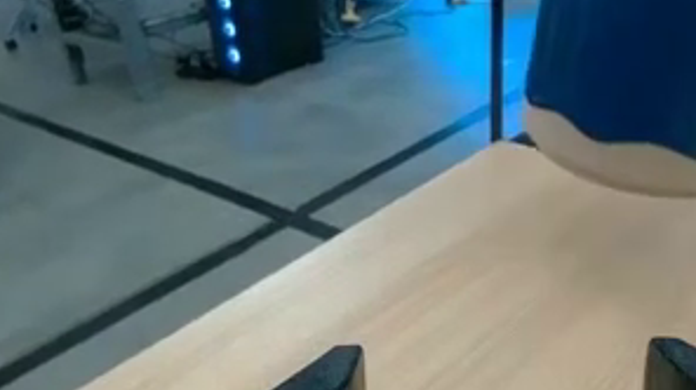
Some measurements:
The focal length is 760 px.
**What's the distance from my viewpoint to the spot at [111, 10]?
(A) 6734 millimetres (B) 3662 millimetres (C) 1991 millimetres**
(B)

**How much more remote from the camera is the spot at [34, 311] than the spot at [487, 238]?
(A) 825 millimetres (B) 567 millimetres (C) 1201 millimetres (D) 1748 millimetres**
(D)

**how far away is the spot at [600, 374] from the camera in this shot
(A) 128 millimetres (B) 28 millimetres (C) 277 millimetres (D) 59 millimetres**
(C)

